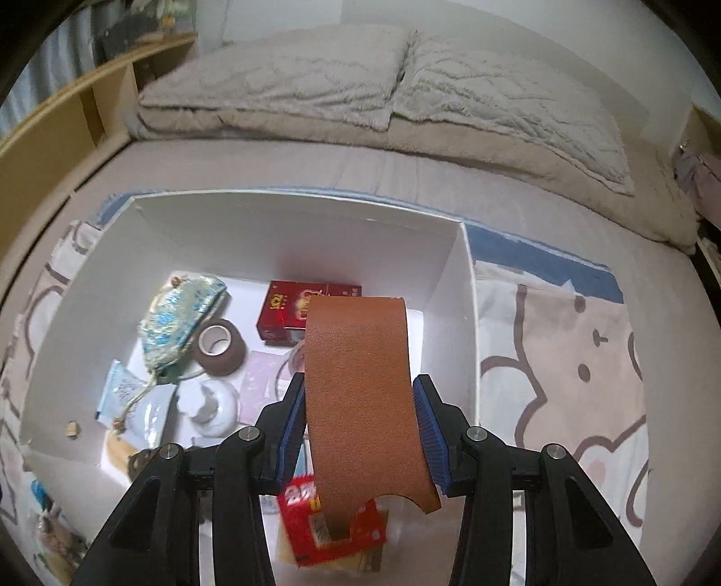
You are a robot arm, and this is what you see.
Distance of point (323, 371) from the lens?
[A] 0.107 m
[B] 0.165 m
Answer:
[A] 0.107 m
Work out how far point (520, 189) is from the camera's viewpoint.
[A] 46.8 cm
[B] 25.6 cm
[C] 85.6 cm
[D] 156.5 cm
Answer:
[A] 46.8 cm
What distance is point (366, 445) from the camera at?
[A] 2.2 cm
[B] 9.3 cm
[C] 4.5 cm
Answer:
[B] 9.3 cm
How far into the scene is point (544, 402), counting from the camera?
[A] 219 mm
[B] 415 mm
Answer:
[A] 219 mm
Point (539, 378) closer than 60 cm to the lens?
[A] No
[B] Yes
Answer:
[B] Yes
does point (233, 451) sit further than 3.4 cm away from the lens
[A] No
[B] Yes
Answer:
[B] Yes
